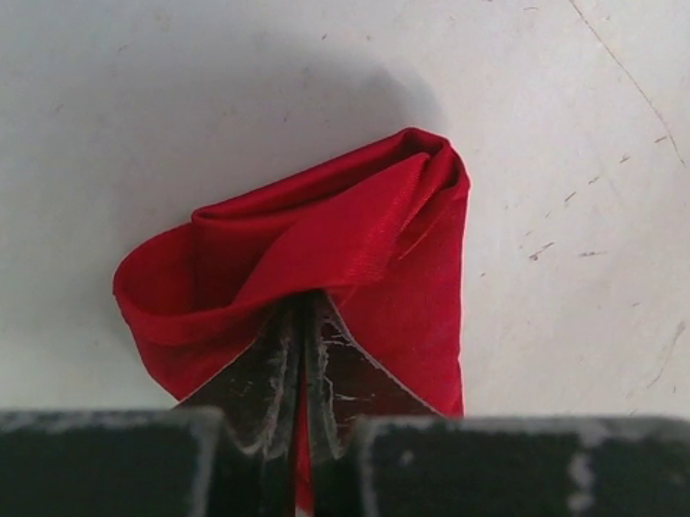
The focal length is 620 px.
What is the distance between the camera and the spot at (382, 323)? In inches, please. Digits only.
6.6
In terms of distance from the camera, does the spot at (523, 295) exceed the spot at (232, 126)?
yes
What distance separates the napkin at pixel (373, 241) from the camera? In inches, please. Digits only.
5.6
